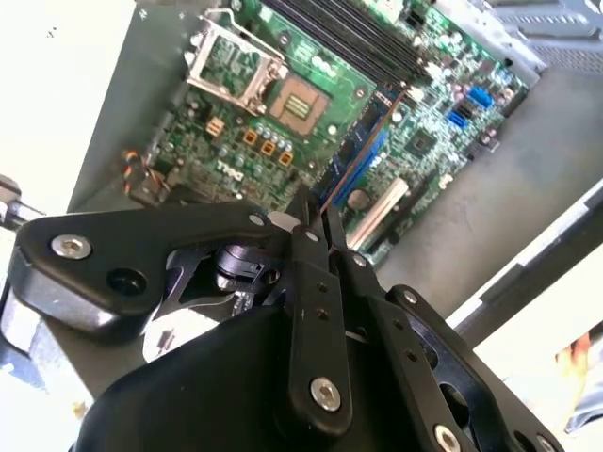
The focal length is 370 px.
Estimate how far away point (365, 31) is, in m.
0.288
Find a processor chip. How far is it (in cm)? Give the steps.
Pixel: (300, 104)
Endpoints: (286, 126), (311, 86)
Span in the image = √((311 − 286)² + (126 − 86)²) = 47 px
True span ≈ 4.0 cm
Depth = focal length × true span / span in the image = 370 × 4.0 / 47 = 31.5 cm
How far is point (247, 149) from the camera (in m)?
0.340
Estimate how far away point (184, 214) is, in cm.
9.9
